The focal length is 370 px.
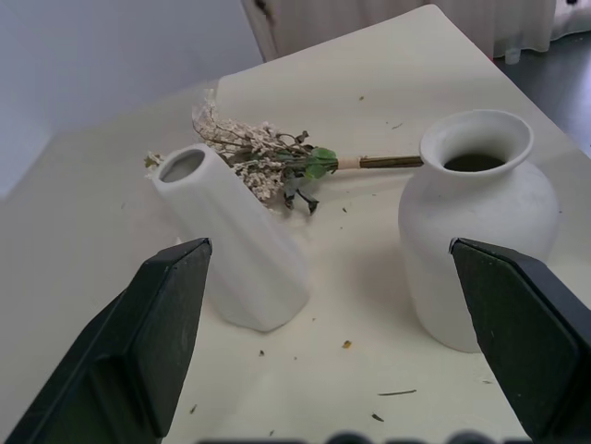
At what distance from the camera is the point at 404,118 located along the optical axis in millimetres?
392

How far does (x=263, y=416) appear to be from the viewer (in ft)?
0.771

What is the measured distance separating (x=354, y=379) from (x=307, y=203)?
6.89 inches

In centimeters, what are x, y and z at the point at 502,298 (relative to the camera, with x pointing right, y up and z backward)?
(4.5, -1.6, -7.9)

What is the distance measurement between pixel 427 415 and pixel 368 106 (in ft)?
1.106

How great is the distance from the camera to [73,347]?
0.201ft

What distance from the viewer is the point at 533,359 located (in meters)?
0.069

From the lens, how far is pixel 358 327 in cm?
25.2

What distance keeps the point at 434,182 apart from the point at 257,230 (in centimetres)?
11.8

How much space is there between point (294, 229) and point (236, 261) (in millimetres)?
108

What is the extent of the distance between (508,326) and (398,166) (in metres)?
0.270

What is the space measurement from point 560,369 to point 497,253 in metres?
0.028

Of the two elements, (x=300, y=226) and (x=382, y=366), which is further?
(x=300, y=226)

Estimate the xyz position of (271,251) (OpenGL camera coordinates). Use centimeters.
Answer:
(-1.7, -1.8, -25.0)

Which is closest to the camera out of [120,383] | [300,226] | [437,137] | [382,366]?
[120,383]

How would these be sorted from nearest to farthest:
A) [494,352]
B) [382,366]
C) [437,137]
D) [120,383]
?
1. [120,383]
2. [494,352]
3. [437,137]
4. [382,366]

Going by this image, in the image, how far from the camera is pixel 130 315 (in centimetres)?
6.5

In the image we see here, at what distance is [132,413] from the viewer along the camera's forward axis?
64 mm

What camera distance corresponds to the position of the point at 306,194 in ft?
1.110

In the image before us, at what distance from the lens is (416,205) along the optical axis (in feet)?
0.583

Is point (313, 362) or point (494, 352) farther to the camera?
point (313, 362)

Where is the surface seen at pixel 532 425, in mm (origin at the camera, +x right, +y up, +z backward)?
(46, -39, -70)

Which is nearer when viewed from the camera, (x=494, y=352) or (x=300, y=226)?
(x=494, y=352)
